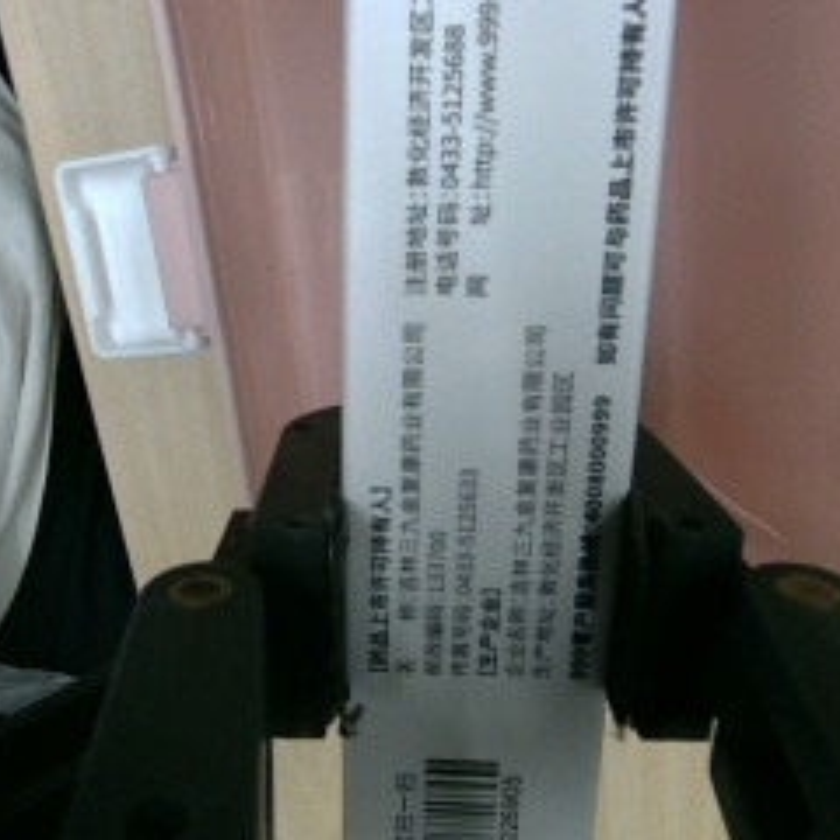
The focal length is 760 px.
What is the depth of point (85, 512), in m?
0.366
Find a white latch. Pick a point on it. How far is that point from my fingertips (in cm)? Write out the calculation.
Where the fingertips would meet: pixel (450, 463), depth ≈ 11.2 cm
White latch: pixel (120, 190), depth ≈ 17.5 cm
Forward = object depth - fingertip depth = 17.5 - 11.2 = 6.3 cm
Right of the fingertips ≈ -7.1 cm
Down from the fingertips ≈ -5.9 cm
Total distance = √(forward² + right² + down²) = √(6.3² + (-7.1)² + (-5.9)²) = 11.2 cm
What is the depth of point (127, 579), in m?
0.373
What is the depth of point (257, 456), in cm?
18.2
